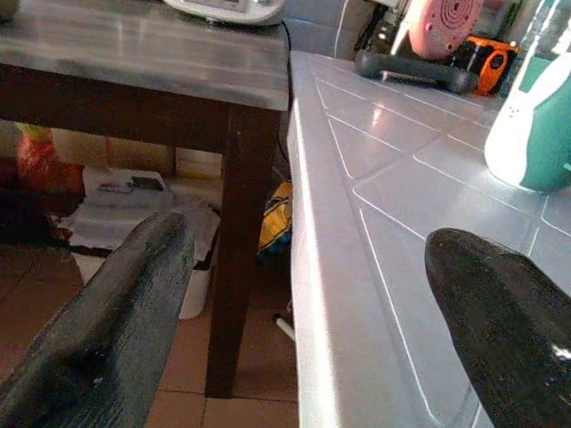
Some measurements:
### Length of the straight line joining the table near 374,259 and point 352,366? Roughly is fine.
Roughly 7 centimetres.

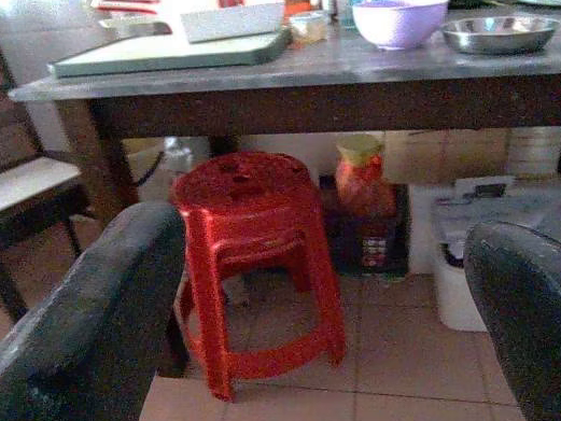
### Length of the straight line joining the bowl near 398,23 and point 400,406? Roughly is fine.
Roughly 76 centimetres.

